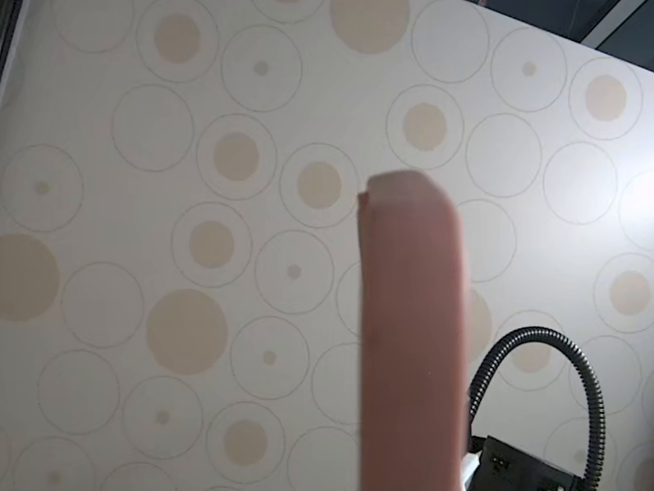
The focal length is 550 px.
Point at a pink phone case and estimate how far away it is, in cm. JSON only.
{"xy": [410, 232], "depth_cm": 5.5}
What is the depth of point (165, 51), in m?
0.711
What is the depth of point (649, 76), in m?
0.753
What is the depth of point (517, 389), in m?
0.762
